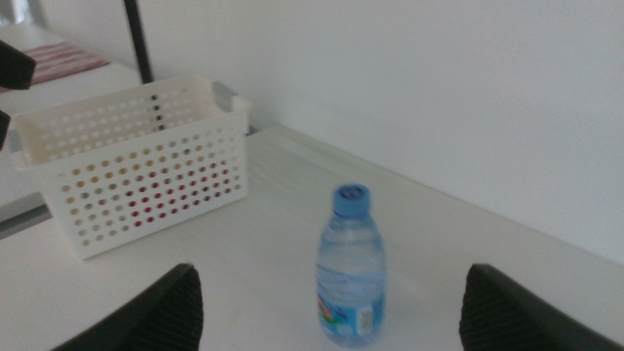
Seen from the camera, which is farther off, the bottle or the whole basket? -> whole basket
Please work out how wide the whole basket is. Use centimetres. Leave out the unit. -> 24.9
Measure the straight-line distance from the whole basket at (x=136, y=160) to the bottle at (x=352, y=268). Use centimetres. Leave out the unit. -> 31.0
